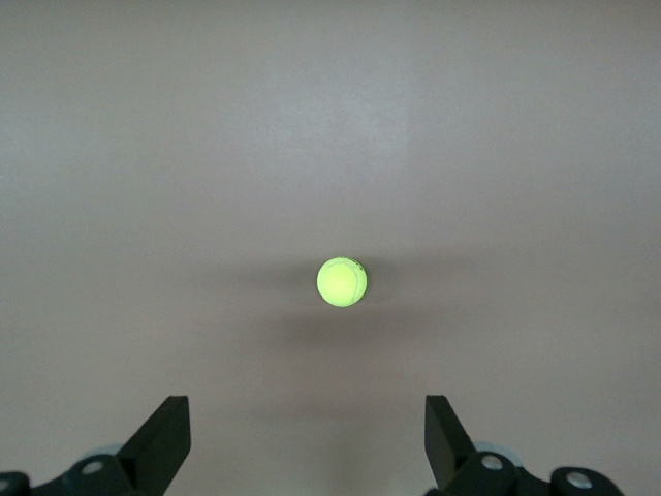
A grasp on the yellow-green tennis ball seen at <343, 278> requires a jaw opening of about 6.3 cm.
